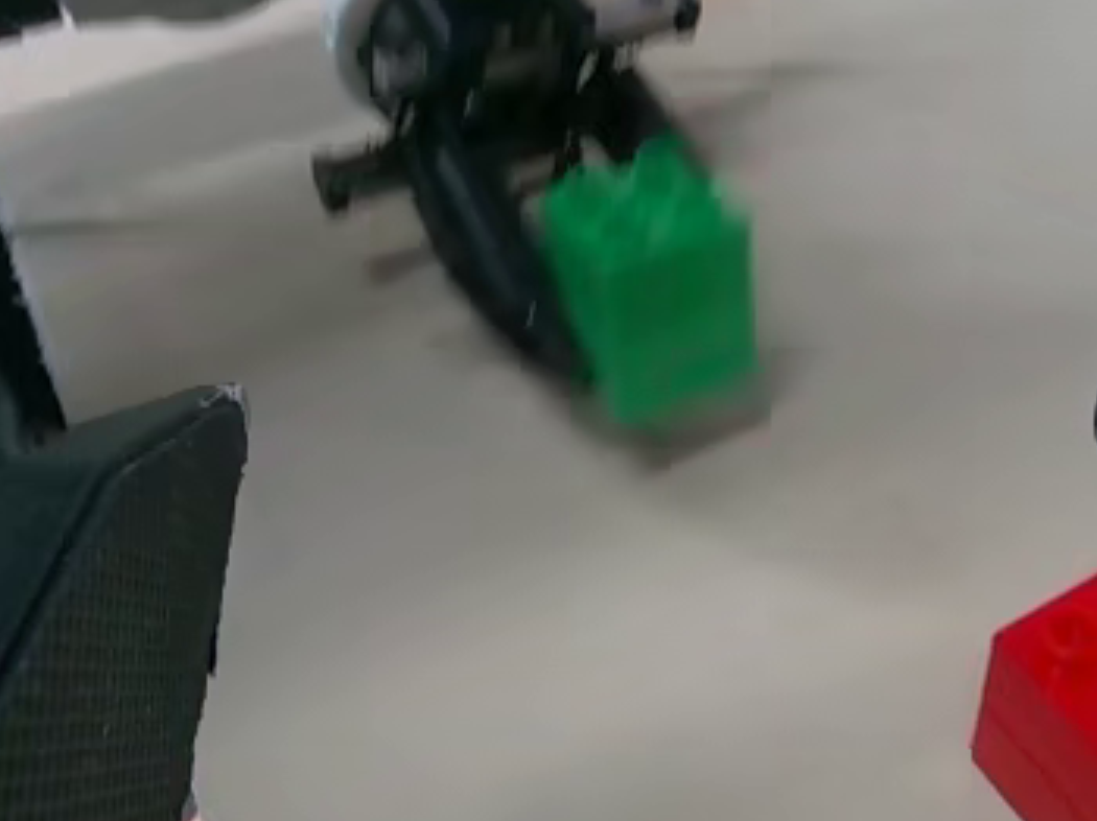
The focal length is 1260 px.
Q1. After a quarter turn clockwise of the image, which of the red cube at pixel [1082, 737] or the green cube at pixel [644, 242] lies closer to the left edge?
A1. The red cube

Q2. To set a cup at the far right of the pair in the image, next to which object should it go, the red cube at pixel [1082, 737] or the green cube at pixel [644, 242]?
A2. The red cube

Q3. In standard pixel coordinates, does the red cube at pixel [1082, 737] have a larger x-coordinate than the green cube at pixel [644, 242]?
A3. Yes

